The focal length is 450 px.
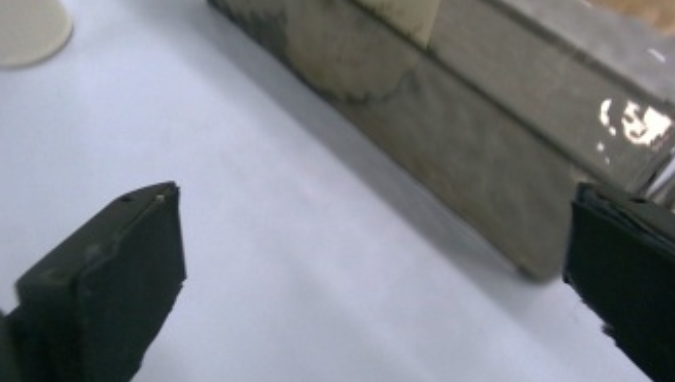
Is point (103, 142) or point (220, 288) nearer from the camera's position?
point (220, 288)

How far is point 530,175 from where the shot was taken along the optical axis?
15.5cm

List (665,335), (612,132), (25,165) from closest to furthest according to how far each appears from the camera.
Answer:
(665,335) → (25,165) → (612,132)

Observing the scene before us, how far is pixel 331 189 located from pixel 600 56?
187mm

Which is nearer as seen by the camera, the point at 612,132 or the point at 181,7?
the point at 612,132

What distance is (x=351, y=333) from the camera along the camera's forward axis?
185 mm

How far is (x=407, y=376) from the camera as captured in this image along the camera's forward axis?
17.8 centimetres

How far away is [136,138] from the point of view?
0.23m

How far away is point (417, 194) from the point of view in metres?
0.22

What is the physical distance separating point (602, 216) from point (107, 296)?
0.270ft

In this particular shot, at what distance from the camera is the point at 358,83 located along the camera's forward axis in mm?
203

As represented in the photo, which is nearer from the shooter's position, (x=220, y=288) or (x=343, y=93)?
(x=220, y=288)

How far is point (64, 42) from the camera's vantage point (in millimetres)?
255

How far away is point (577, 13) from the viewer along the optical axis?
10.27 inches

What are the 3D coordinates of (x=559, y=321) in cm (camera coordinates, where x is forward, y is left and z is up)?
(19.1, -9.4, -5.5)

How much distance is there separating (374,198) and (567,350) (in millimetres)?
103

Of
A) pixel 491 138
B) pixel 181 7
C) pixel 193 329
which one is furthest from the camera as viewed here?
pixel 181 7

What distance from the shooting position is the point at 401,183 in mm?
220

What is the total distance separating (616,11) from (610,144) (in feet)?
0.25

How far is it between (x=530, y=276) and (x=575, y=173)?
0.08 m

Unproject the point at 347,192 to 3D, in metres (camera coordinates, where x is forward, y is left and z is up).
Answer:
(0.217, -0.005, 0.000)

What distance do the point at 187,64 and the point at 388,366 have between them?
0.629 ft

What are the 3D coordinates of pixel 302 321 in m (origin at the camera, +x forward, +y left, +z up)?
(0.186, 0.014, -0.054)
